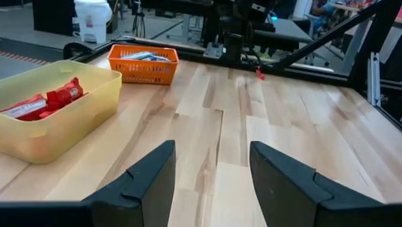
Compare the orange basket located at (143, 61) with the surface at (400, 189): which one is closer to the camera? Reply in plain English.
Closer: the surface at (400, 189)
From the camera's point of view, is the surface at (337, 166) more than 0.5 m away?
no
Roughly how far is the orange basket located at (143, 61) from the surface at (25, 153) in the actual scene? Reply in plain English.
Just about 0.287 m.
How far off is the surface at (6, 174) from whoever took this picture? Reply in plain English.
0.269 m or so.
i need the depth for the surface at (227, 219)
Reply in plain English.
The depth is 0.263 m.
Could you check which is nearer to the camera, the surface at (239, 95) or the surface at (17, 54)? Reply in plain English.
The surface at (239, 95), it seems.
